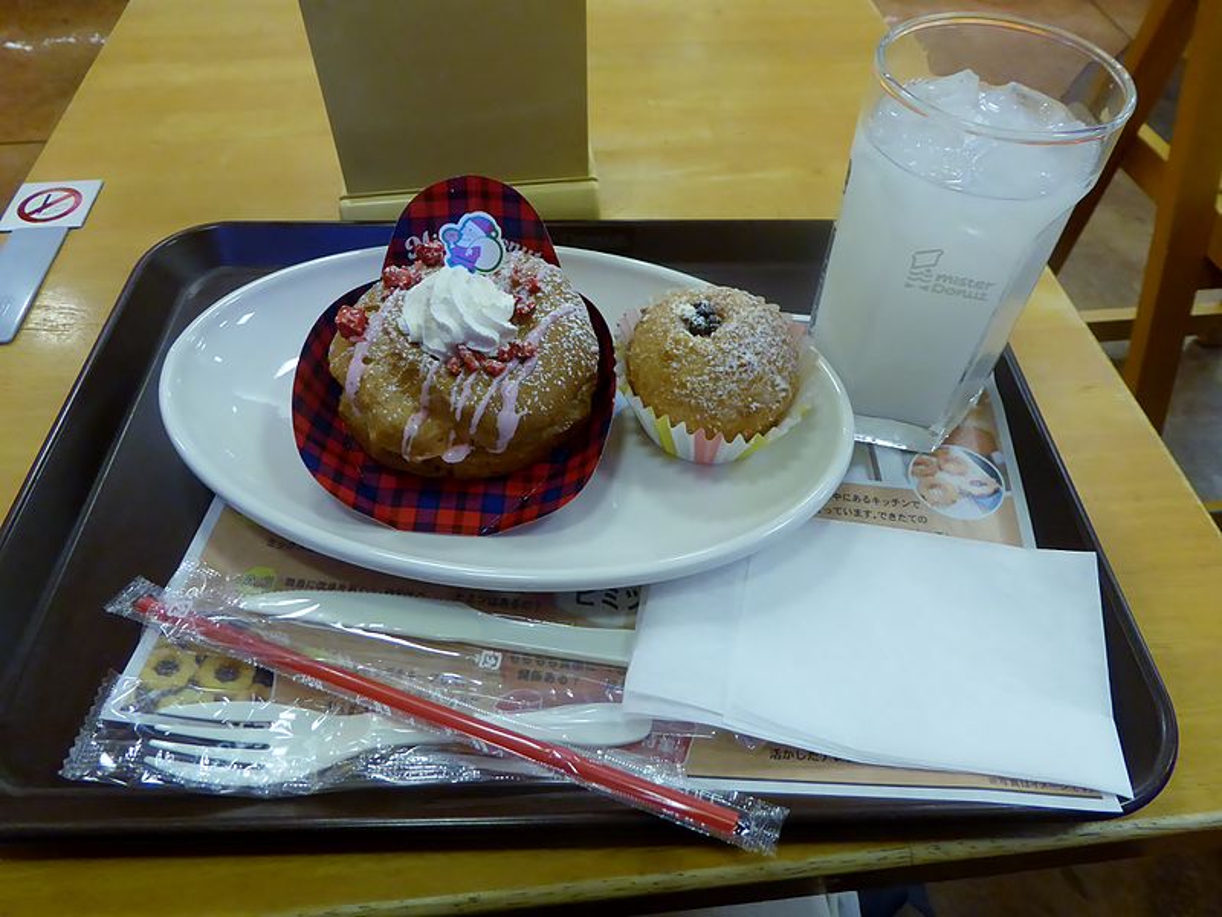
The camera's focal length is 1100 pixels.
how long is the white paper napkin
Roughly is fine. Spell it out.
six inches
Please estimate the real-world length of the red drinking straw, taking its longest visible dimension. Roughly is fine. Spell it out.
seven inches
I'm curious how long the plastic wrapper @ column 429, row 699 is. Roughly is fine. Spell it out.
eight inches
